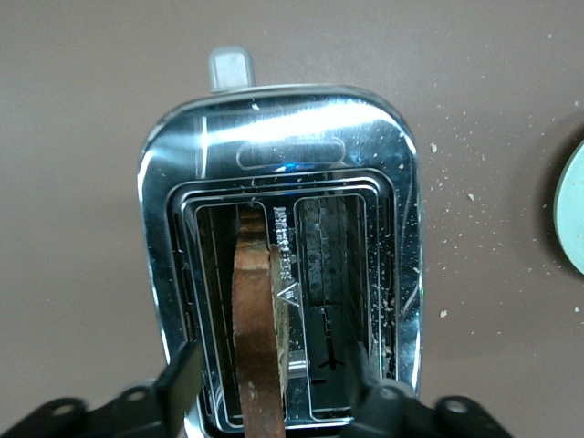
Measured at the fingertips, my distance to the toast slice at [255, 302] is 0.029 m.
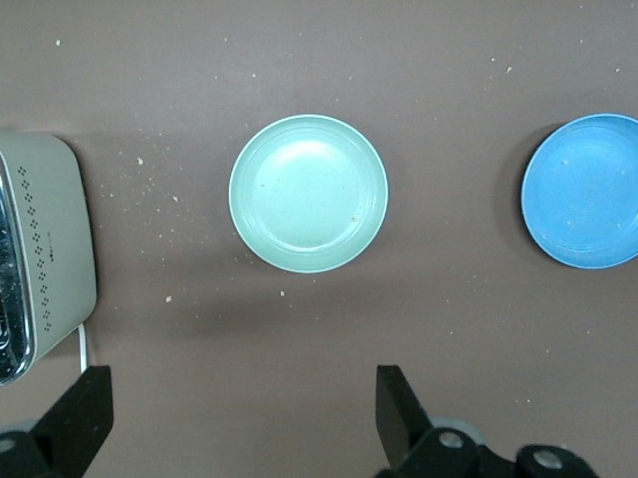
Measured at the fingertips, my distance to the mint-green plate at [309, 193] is 0.423 m.
